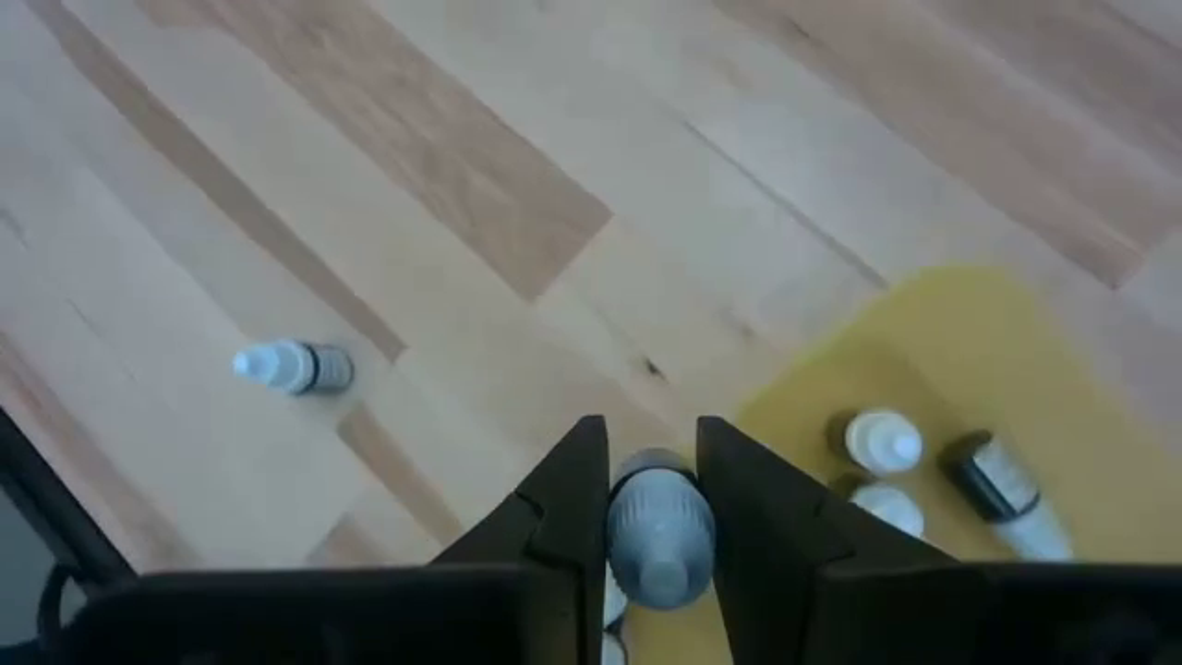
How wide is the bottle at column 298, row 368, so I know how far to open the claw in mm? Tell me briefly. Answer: About 18 mm, judging by the image.
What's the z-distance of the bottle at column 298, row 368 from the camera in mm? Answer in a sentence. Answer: I'd estimate 202 mm.
